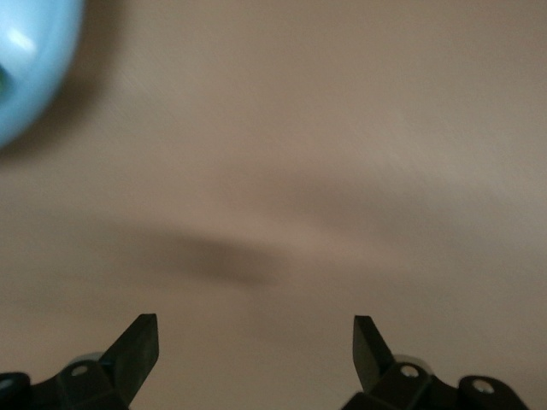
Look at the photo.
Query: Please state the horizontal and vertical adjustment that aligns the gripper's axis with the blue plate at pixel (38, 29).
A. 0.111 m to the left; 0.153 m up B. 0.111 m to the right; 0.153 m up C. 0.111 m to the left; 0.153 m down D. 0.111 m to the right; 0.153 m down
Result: A.
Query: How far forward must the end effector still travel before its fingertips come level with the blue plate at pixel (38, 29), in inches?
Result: 0.7 in
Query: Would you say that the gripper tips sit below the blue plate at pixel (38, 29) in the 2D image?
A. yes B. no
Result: A.
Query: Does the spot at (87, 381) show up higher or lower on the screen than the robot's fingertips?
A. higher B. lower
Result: B.
